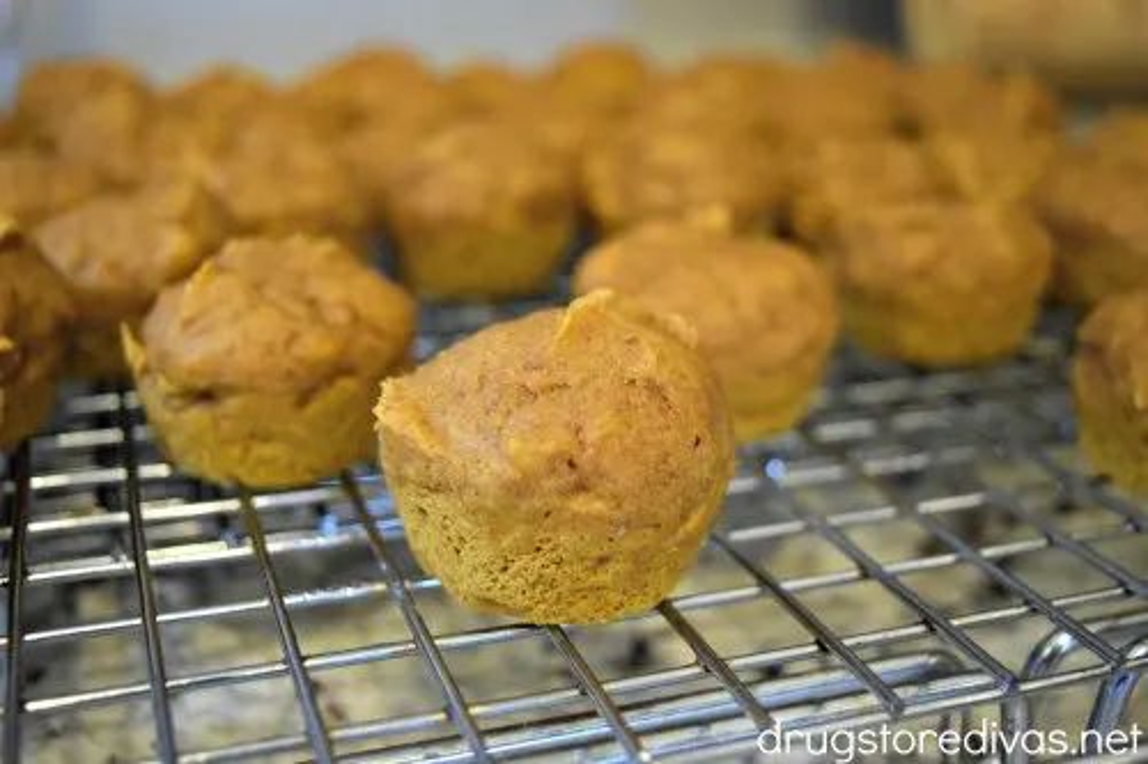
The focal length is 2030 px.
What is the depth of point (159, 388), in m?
0.319
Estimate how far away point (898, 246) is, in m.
0.373
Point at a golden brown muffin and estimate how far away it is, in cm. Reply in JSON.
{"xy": [559, 462], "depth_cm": 27.4}
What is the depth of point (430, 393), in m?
0.288
